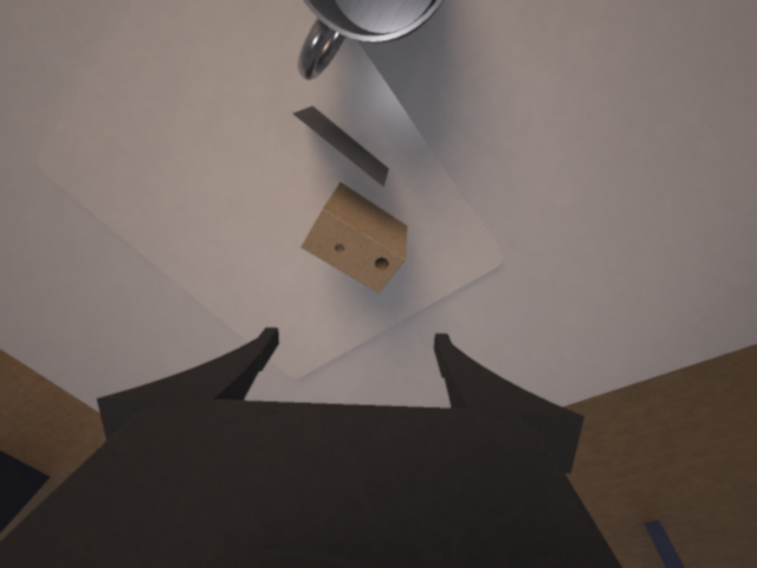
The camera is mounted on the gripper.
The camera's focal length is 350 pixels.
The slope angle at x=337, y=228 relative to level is 0 degrees.
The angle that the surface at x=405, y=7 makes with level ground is 0 degrees.
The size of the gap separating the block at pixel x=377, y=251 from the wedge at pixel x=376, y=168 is 1.9 centimeters.
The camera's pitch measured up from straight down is 32 degrees.
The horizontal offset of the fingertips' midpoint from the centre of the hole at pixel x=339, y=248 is 2.5 centimeters.
